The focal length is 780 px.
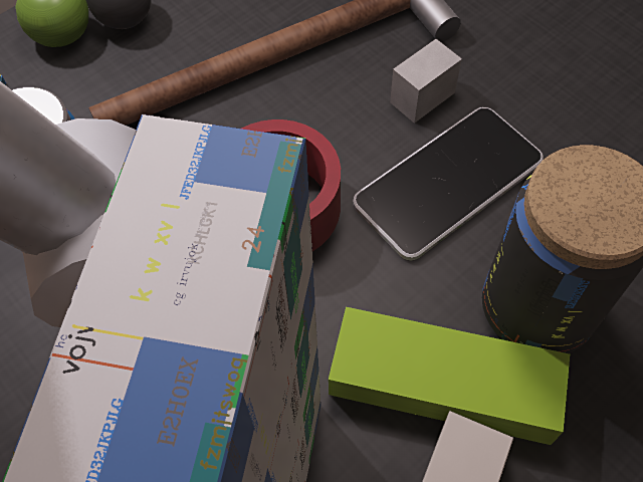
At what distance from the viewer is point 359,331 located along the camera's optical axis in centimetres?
52.6

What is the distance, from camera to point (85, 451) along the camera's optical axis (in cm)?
21.5

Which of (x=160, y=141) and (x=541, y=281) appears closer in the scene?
(x=160, y=141)

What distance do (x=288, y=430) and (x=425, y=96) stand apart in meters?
0.356

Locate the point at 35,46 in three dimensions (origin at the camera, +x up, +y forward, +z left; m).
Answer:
(0.176, 0.700, 0.258)

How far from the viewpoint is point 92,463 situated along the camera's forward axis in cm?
21.3

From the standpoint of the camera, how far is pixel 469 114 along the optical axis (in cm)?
64.5

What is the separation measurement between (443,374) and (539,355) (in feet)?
0.214

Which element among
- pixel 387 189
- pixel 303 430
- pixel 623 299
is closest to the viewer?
pixel 303 430

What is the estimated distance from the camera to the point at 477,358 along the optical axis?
1.689ft

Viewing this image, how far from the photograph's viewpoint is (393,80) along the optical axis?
636 millimetres

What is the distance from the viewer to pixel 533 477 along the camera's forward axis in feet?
1.668

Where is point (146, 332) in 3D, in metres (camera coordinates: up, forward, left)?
(-0.027, 0.232, 0.052)

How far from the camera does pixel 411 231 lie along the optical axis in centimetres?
59.1

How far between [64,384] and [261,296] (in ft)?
0.205

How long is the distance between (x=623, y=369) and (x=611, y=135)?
0.205 m

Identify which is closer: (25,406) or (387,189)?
(25,406)

